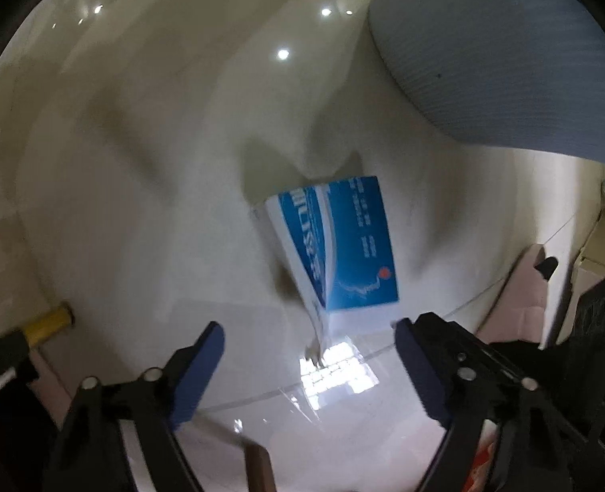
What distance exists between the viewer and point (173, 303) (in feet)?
0.418

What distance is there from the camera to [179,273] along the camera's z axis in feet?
0.408

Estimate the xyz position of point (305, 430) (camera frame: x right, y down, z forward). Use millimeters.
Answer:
(2, 177, 187)

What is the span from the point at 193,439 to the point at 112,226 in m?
0.201

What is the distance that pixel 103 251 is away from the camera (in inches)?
4.32

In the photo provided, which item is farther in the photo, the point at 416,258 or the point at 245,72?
the point at 416,258

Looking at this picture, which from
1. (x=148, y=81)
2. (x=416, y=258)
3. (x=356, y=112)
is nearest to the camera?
(x=148, y=81)

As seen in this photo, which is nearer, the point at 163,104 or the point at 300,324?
the point at 163,104

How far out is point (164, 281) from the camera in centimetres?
12.3

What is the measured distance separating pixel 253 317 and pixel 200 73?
0.145m

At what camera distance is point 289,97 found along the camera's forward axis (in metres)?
0.117

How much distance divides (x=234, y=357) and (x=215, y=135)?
0.449 ft

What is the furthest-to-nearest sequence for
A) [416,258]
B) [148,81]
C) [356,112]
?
[416,258] → [356,112] → [148,81]

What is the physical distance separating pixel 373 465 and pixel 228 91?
0.462 m

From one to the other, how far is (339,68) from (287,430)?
0.290 m

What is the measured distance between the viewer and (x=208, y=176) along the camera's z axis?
0.379 ft

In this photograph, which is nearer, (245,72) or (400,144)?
(245,72)

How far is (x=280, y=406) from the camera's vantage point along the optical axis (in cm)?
17.1

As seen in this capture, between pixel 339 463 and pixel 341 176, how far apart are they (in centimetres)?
33.7

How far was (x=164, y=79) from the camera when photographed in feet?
0.314

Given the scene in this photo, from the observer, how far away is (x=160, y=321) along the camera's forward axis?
0.420ft

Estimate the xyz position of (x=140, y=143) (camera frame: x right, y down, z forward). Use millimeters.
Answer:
(-85, -55, 101)

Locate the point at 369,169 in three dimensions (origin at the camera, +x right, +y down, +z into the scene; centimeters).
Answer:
(4.2, -4.9, 14.5)
